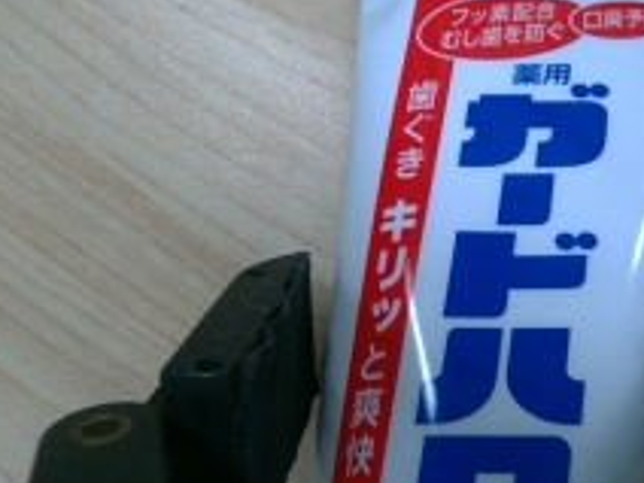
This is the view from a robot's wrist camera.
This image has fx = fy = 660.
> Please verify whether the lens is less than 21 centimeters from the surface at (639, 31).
Yep
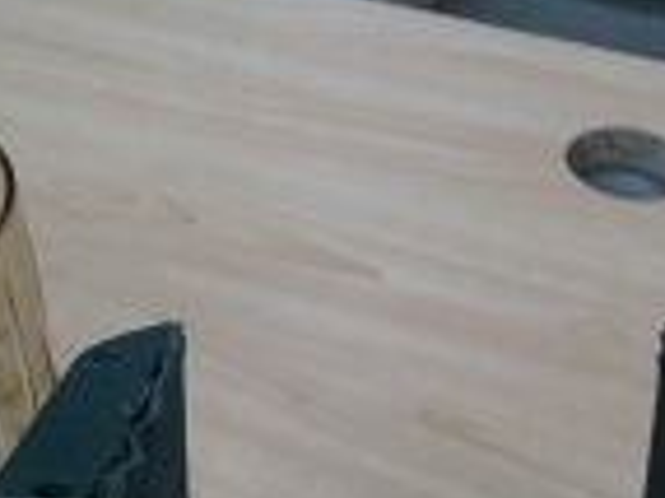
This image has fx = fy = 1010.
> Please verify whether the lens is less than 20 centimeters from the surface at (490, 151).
Nope
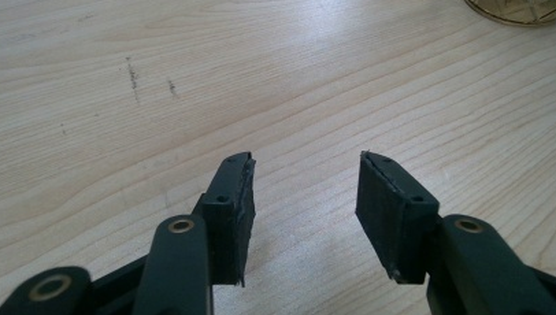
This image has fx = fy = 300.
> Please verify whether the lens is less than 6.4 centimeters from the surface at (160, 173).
Nope
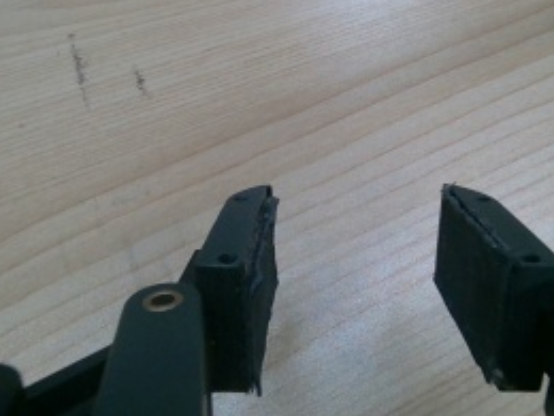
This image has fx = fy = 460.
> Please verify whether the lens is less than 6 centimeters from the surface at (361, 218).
Nope
